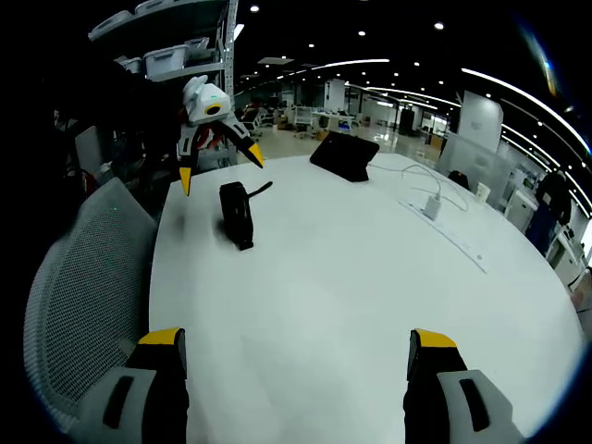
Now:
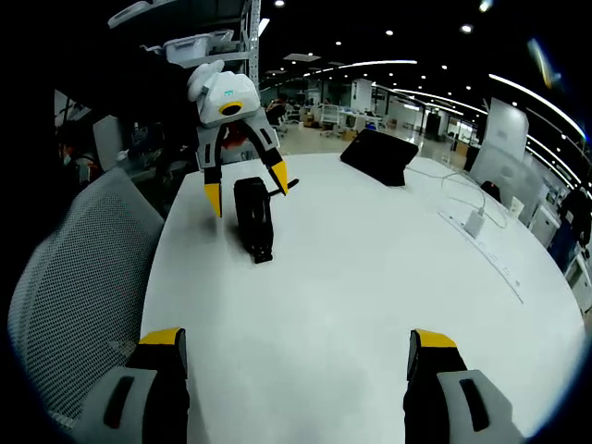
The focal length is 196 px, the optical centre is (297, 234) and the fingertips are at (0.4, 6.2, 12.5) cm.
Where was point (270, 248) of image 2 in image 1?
[252, 238]
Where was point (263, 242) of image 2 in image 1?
[245, 236]
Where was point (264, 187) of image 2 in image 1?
[243, 189]
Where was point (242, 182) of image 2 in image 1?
[226, 186]
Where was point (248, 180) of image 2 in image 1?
[231, 185]
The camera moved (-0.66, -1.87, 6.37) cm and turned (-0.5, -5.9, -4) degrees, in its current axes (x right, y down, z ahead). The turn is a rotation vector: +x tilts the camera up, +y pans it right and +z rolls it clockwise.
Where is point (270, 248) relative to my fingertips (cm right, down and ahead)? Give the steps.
Same point in image 1: (252, 238)
Lens distortion: small
Without the rotation = (252, 238) rotated by (0.5, 5.9, 4) degrees = (273, 234)
Disparity in y = 234 − 248 = -14 px
Pixels from centre = 234 − 234 = 0 px
Depth = (focal length × move down − pixels from centre × move ahead) / disparity = (196 × (-1.87) − 0 × 6.37) / (-14) = (-366.52 − 0) / (-14) = -366.52 / (-14) = 26.2 cm
Right of the camera = (x − centre x) × depth / focal length = (270 − 297) × 26.2 / 196 = -3.6 cm
Down from the camera = (y − centre y) × depth / focal length = (248 − 234) × 26.2 / 196 = 1.9 cm
From the fingertips = (right, down, depth) − fingertips = (-3.6, 1.9, 26.2) − (0.4, 6.2, 12.5) = (-4.0, -4.3, 13.7) cm
Between the fingers? no
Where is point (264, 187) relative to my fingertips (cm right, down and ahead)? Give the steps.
Same point in image 1: (243, 189)
Lens distortion: small
Without the rotation = (243, 189) rotated by (0.5, 5.9, 4) degrees = (267, 185)
Disparity in x = 267 − 264 = 3 px, too small to triangulate
Depth by eye ≈ 25.5 cm
Right of the camera ≈ -4.5 cm
Down from the camera ≈ -6.4 cm
From the fingertips = (right, down, depth) − fingertips = (-4.5, -6.4, 25.5) − (0.4, 6.2, 12.5) = (-4.9, -12.6, 13.0) cm
Between the fingers? no
